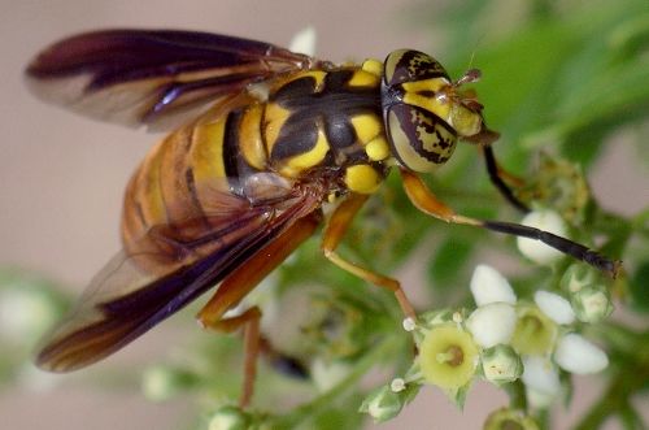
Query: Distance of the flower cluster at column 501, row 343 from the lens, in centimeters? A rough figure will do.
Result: about 6 cm
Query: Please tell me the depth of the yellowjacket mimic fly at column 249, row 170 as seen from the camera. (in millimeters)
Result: about 66 mm
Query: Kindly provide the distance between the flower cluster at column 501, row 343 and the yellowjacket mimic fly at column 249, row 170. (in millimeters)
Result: about 12 mm
